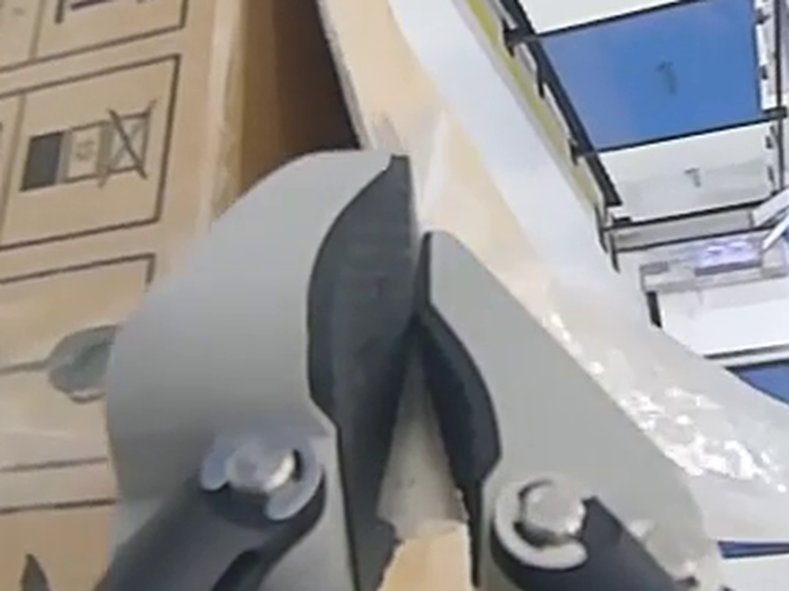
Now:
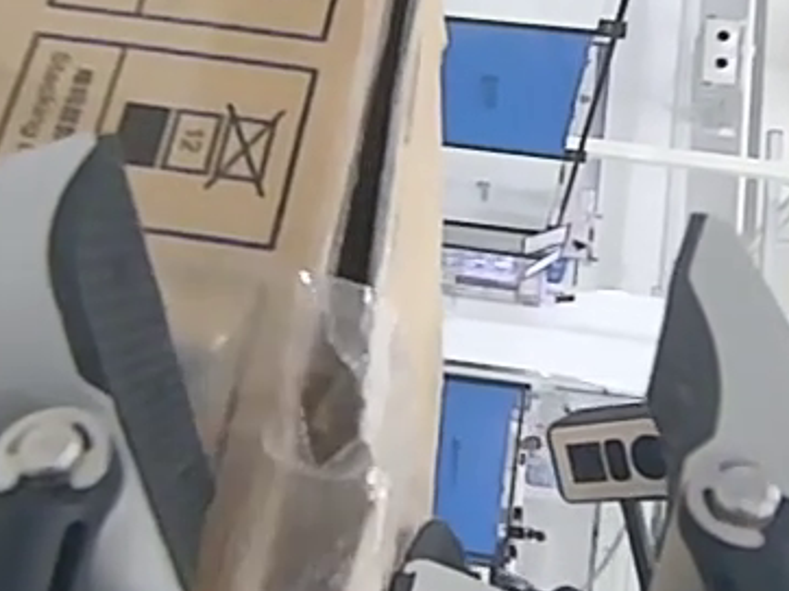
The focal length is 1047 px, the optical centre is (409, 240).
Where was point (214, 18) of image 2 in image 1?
[92, 42]
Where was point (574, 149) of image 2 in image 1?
[773, 108]
